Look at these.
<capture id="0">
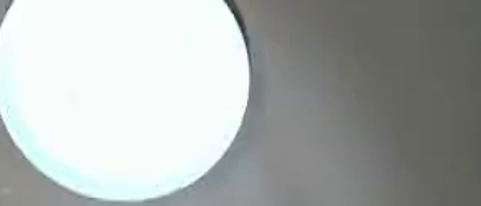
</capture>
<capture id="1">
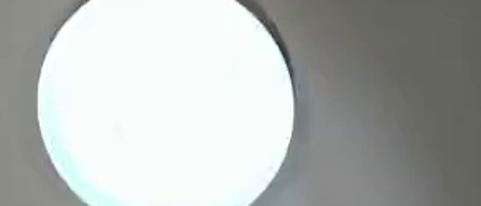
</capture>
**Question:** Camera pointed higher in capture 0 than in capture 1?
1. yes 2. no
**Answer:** 2. no

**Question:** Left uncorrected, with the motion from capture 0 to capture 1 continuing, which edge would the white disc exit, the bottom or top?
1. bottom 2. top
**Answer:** 1. bottom

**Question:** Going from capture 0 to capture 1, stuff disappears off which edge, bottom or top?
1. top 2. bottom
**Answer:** 2. bottom

